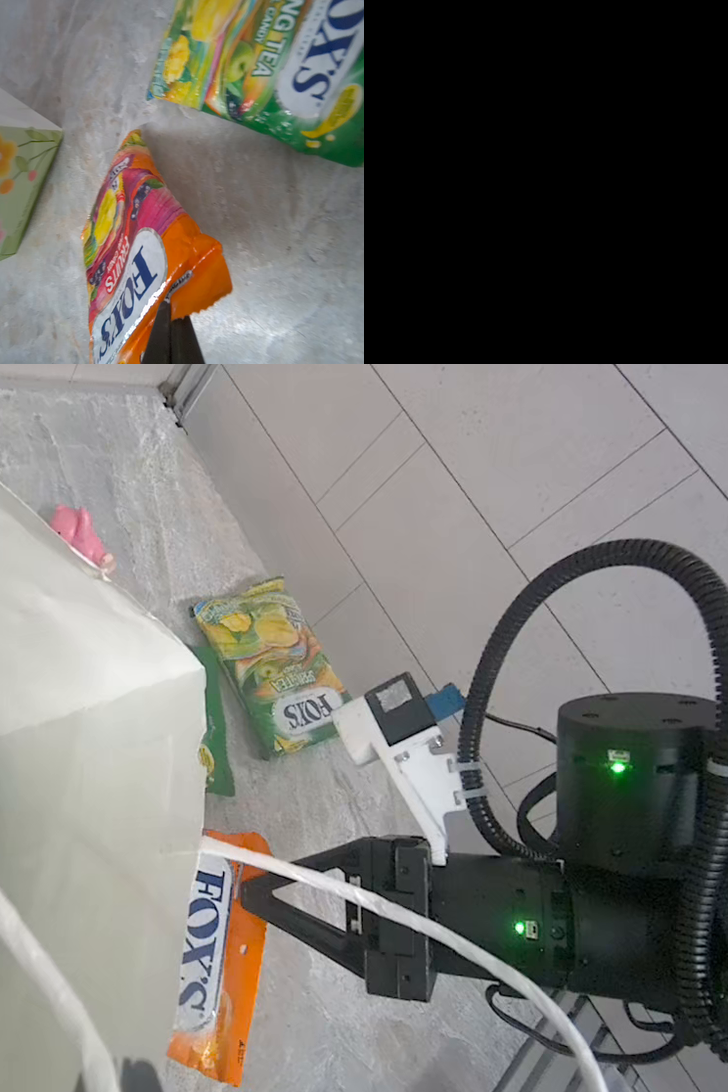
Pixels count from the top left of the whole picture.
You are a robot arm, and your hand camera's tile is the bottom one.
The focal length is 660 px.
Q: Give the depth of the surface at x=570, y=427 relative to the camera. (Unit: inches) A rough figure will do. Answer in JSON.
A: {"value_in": 24}
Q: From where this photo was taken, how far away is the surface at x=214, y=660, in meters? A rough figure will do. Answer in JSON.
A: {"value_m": 0.59}
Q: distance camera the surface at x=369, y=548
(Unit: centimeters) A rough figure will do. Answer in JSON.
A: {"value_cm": 72}
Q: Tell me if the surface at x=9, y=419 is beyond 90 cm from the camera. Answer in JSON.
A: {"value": false}
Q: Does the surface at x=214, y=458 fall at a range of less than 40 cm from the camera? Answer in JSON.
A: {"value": false}
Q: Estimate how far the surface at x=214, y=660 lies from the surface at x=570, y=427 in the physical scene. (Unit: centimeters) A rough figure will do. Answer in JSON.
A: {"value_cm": 33}
